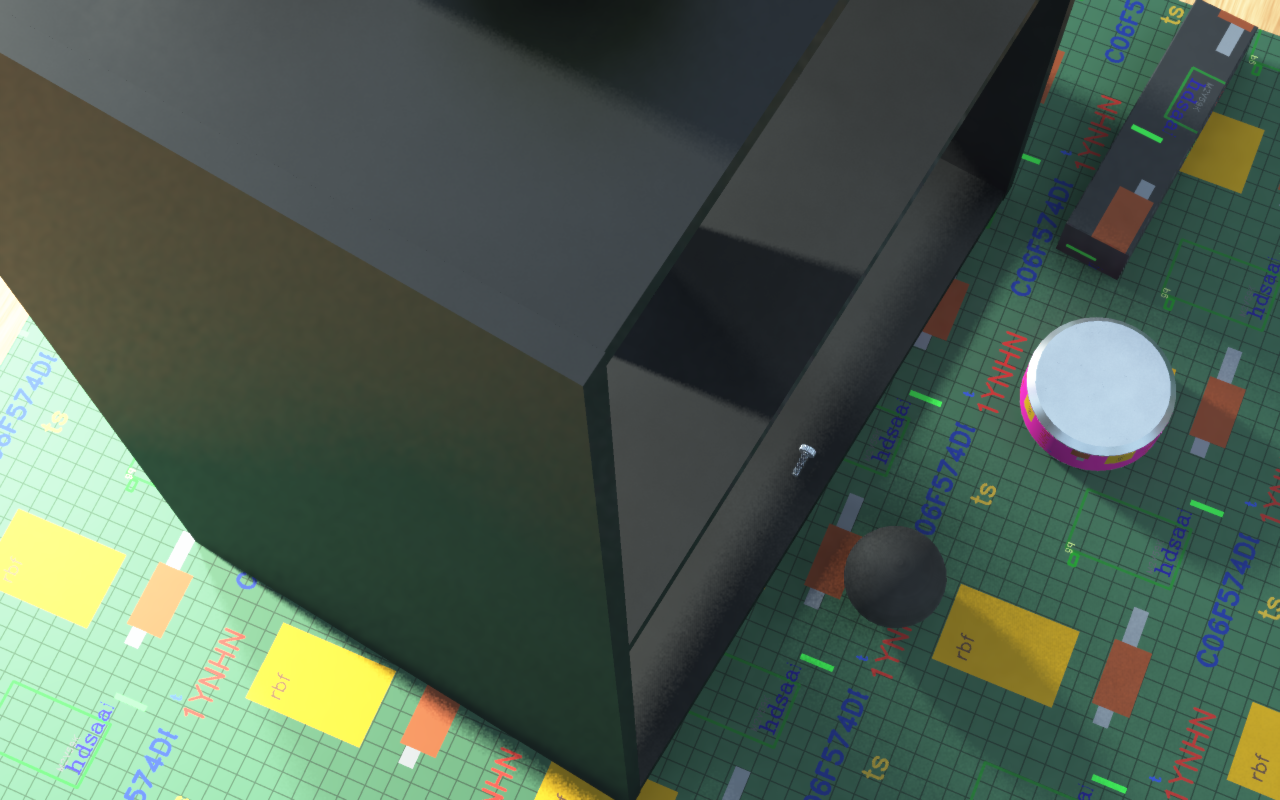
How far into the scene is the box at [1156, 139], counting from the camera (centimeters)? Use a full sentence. By my estimate, the box at [1156, 139] is 124.7 centimeters from the camera.
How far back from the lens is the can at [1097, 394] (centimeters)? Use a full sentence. By my estimate, the can at [1097, 394] is 119.2 centimeters from the camera.
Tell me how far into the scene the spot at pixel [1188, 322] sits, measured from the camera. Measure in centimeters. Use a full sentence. Seen from the camera, the spot at pixel [1188, 322] lies at a depth of 124.5 centimeters.
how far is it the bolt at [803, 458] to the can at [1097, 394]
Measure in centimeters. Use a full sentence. The distance from the bolt at [803, 458] to the can at [1097, 394] is 17.1 centimeters.
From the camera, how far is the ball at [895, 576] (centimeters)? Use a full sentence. Measured from the camera, the ball at [895, 576] is 113.4 centimeters away.
